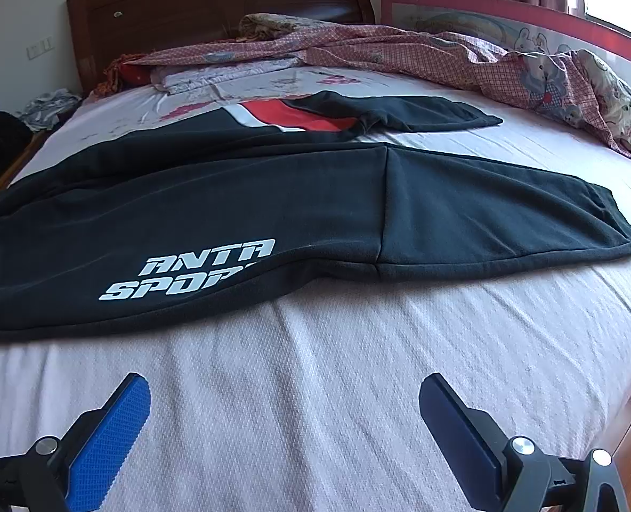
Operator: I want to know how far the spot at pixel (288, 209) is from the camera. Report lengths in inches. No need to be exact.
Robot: Close to 10 in.
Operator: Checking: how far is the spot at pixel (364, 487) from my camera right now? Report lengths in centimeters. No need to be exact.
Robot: It's about 12 cm away.
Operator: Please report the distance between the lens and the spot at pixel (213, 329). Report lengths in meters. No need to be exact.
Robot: Depth: 0.18 m.
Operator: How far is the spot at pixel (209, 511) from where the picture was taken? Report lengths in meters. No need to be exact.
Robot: 0.11 m.
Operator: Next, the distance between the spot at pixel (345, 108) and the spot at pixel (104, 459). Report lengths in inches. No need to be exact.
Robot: Approximately 17 in.
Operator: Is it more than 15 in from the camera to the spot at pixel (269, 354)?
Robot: No.
